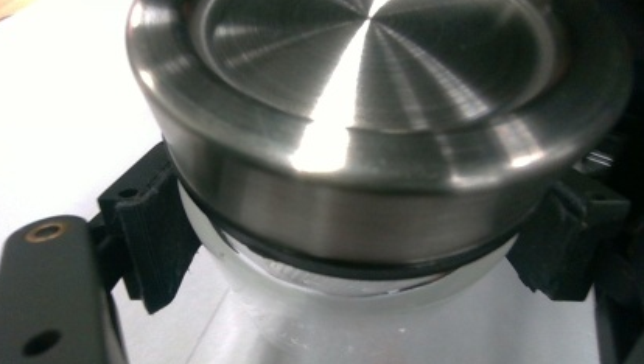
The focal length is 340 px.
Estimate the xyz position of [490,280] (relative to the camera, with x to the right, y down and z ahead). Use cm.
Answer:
(10.2, 6.0, 20.3)

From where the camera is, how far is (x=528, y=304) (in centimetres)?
19.7

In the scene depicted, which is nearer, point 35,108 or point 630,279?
point 630,279

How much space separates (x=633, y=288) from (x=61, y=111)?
0.31m

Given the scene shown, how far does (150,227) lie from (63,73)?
0.890ft

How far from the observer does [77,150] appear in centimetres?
22.5

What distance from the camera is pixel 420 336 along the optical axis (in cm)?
18.0

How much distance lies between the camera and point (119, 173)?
218mm

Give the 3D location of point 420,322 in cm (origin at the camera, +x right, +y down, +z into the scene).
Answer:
(5.4, 7.7, 18.4)

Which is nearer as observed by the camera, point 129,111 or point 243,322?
point 243,322

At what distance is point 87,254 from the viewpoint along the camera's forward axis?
0.202 feet

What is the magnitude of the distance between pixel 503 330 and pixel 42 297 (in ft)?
0.68

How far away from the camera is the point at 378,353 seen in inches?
6.80

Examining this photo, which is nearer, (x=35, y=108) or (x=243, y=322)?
(x=243, y=322)

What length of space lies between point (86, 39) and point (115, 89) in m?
0.08

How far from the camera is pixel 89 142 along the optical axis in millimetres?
230

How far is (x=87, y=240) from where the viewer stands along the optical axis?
6.5 centimetres

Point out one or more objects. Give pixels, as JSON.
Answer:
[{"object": "lid", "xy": [364, 83]}]
